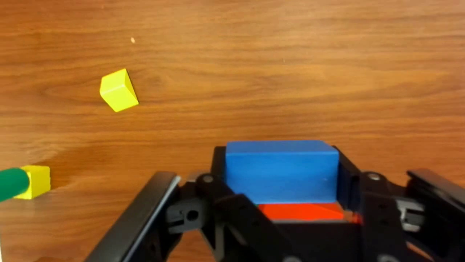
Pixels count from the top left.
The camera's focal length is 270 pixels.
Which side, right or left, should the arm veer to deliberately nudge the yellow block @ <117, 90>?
Left.
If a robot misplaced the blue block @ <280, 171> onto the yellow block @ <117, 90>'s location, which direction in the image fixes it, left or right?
Right.
